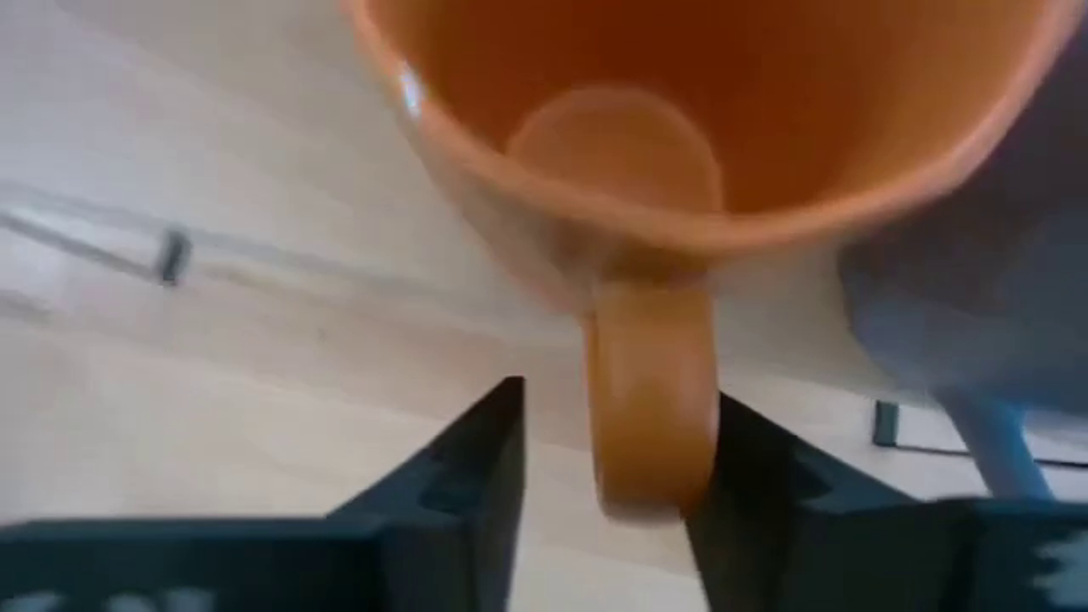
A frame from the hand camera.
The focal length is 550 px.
[request] Quick question, how long is the handle near <651, 362>? Roughly is fine.
[reply] close to 3 centimetres
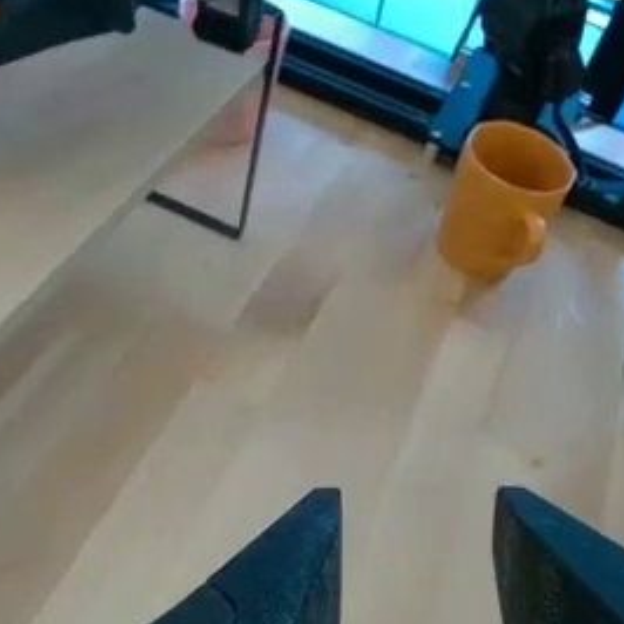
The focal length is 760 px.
[request] Quick question, how long is the bright orange mug near <503, 186>? Roughly is fine.
[reply] close to 13 centimetres
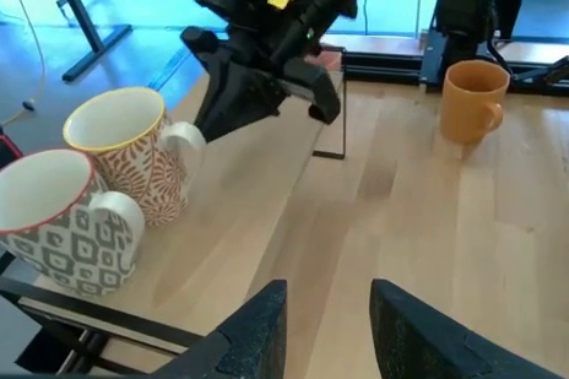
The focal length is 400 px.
[request] Quick question, how long is the amber orange mug near <476, 79>? Roughly is fine.
[reply] close to 13 centimetres
